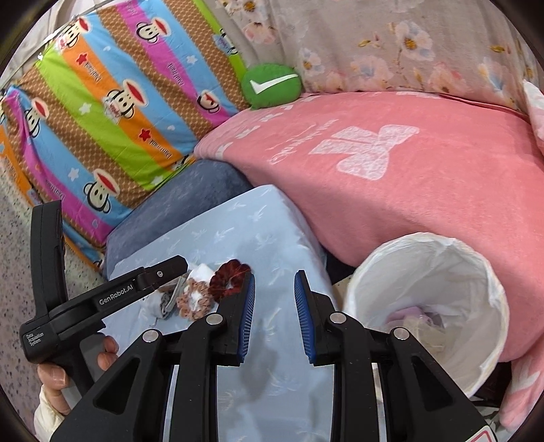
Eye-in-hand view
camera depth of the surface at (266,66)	98cm
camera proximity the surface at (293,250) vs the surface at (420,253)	The surface at (420,253)
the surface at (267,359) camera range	25cm
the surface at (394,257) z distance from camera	28cm
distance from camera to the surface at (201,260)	44cm
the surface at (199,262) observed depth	44cm
